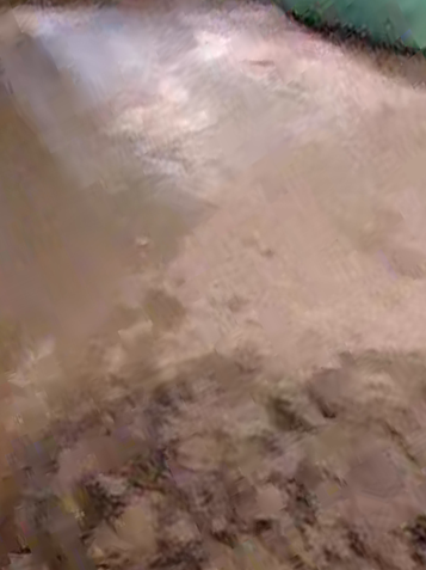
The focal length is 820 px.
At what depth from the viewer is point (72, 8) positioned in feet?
3.128

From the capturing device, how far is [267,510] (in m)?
0.509

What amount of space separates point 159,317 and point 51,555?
0.234m

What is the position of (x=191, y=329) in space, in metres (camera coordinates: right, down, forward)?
(-0.020, 0.038, 0.692)

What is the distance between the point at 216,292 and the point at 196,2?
40.6cm

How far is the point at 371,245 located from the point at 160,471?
1.095ft

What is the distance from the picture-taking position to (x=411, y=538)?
0.524m

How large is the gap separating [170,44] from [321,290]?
1.193ft

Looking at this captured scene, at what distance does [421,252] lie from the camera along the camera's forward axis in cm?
76.4

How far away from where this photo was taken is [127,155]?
2.656 ft

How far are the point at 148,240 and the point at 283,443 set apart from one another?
0.270 meters

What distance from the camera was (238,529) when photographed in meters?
0.500

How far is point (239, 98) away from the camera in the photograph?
0.883 meters

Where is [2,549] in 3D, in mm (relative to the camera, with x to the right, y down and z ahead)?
(-144, 181, 543)

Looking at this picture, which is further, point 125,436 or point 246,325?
point 246,325

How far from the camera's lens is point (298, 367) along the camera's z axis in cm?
68.1

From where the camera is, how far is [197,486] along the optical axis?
0.521 m

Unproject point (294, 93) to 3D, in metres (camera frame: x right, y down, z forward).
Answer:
(0.084, -0.205, 0.905)

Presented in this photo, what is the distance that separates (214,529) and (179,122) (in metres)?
0.464
